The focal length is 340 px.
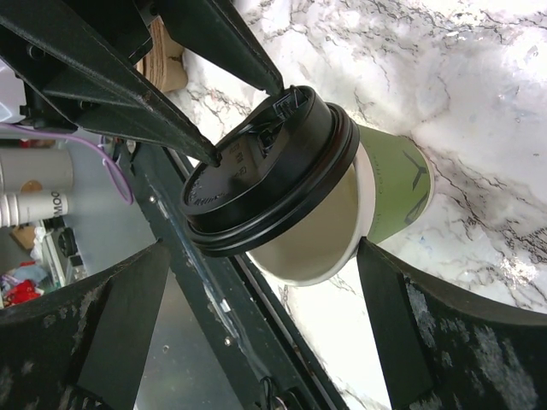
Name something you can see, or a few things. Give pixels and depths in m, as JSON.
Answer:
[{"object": "cup", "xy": [393, 184], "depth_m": 0.169}]

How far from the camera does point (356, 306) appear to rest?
0.272 m

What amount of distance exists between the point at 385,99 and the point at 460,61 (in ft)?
0.165

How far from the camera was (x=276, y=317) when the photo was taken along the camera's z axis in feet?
1.140

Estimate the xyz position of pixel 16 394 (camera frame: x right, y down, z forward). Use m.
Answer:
(-0.051, 0.037, 0.065)

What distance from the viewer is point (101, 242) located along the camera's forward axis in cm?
71.7

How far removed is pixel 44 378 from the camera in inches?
2.75

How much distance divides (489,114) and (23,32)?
221 mm

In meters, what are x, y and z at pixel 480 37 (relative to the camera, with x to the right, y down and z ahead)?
(0.117, -0.097, 0.190)

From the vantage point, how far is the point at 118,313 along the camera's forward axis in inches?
4.02

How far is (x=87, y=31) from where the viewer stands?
114 mm

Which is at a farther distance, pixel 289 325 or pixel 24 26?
pixel 289 325

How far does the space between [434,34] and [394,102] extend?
0.046 meters

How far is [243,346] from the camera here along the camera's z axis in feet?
1.276

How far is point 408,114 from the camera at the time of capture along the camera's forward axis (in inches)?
8.81

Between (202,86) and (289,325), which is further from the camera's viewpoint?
(202,86)

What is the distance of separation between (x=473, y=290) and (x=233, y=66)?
0.193 meters

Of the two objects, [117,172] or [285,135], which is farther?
[117,172]
